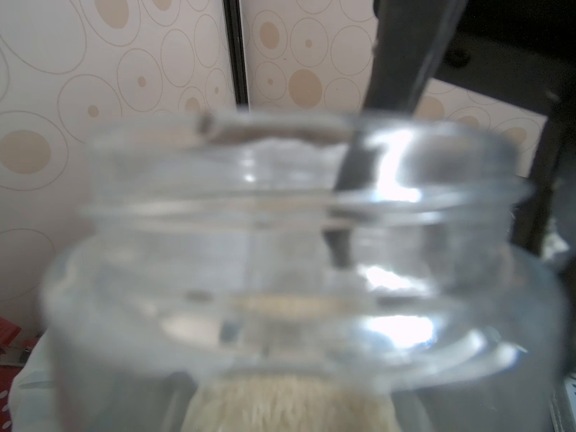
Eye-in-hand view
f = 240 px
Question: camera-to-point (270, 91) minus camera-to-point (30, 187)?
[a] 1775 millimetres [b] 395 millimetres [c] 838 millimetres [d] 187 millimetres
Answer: b

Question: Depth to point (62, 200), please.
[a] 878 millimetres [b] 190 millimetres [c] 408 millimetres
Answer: c

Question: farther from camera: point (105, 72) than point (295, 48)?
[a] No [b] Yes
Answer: a

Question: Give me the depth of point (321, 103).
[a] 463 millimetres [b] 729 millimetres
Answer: b

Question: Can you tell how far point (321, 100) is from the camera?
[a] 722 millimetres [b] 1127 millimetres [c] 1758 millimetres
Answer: a

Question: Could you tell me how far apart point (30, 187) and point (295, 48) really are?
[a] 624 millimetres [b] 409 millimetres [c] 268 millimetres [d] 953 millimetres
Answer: a

